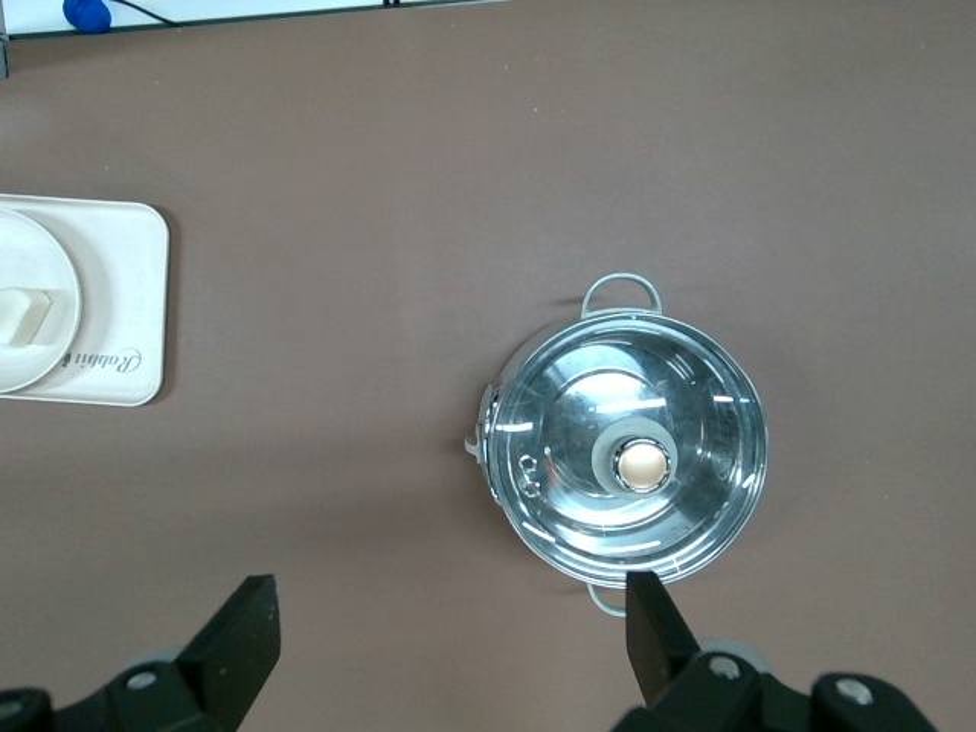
Would the gripper still be short of the pot at x=618, y=443 after advancing 0.2 metres in the direction it points?
1. Yes
2. No
Answer: 1.
Which way is the pot at x=618, y=443 from the gripper, left or right?
1. left
2. right
Answer: 2.
